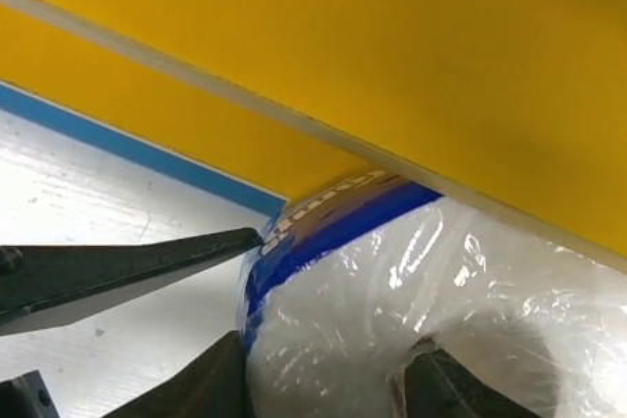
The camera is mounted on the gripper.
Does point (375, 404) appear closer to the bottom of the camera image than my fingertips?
yes

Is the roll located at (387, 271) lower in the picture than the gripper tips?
no

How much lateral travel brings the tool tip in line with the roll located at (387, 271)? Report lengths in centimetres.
1.4 centimetres to the right

